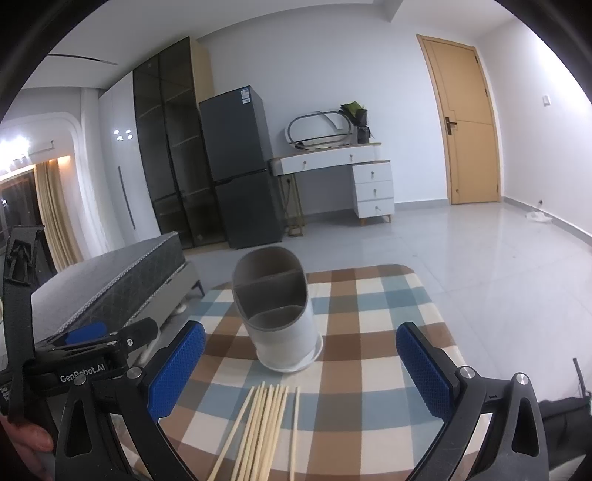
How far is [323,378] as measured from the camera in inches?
12.37

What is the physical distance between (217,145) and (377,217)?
163.6 cm

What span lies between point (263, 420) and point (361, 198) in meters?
1.840

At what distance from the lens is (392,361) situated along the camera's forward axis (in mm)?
314

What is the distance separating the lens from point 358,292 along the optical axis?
509 mm

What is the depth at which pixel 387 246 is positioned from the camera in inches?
60.43

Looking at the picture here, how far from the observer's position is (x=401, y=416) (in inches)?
8.78

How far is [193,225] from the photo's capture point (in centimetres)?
206.2

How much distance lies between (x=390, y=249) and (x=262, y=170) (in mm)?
1155

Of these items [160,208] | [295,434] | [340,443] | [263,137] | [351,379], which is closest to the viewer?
[340,443]

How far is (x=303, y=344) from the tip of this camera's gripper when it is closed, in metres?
0.210

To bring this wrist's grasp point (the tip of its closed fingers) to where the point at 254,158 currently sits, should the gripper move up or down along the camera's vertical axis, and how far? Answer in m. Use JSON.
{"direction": "up", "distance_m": 0.826}

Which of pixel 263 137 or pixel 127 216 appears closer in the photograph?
pixel 263 137

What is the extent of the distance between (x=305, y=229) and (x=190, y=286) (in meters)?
1.274

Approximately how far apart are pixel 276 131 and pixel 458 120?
6.829 feet

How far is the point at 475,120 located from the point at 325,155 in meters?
2.034

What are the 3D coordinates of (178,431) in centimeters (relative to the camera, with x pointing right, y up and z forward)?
(-18.9, -26.7, 23.2)

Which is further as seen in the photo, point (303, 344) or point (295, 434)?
point (303, 344)

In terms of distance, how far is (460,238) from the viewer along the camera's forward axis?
1.419 m

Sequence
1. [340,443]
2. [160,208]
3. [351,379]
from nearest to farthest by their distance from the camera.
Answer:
[340,443]
[351,379]
[160,208]

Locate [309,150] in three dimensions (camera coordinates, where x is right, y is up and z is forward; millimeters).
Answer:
(77, 1046, 2061)

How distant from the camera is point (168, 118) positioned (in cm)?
160.9

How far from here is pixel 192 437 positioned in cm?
22.6

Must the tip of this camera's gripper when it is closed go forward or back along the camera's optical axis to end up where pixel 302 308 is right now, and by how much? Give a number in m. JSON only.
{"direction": "forward", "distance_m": 0.180}

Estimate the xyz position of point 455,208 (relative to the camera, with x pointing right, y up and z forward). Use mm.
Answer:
(1706, 535, 2080)

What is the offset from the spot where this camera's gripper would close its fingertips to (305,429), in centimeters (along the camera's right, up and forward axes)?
(0.3, -18.9, 10.8)

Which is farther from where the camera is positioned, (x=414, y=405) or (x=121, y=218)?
(x=121, y=218)
